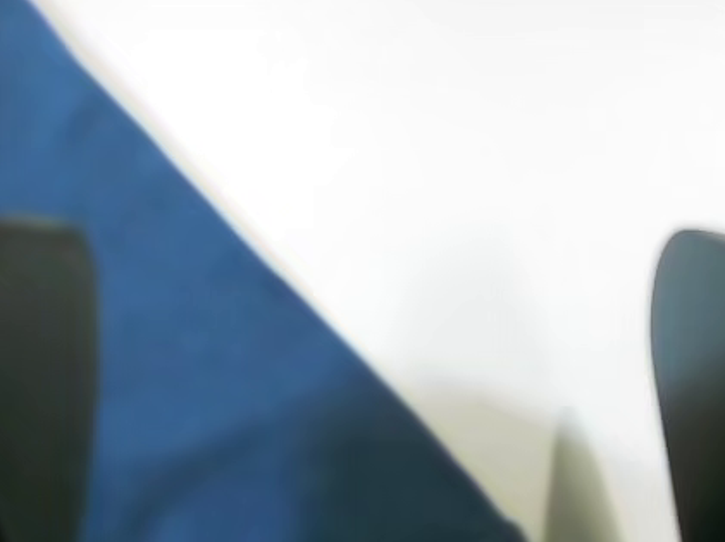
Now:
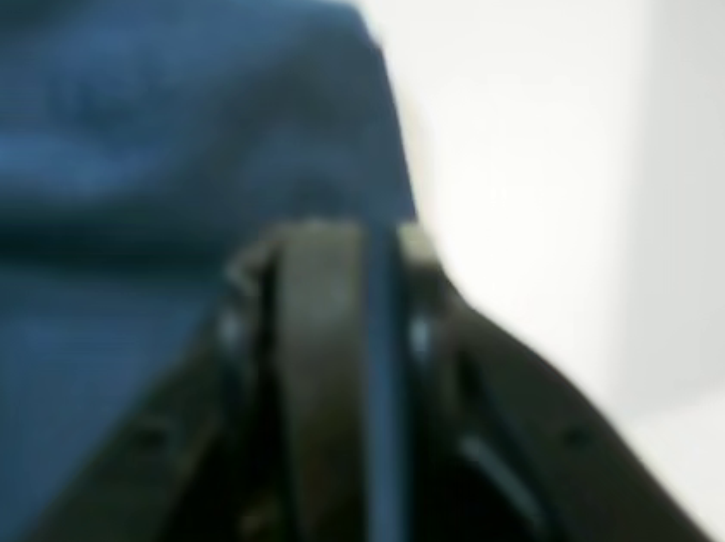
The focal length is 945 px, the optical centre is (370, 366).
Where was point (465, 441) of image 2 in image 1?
on the gripper
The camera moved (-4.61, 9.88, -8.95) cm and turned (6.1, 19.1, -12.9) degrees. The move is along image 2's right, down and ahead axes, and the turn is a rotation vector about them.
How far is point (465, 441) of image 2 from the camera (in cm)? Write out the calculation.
Match in image 1: it moves with the camera, so can't triangulate
Estimated depth ≈ 8.8 cm
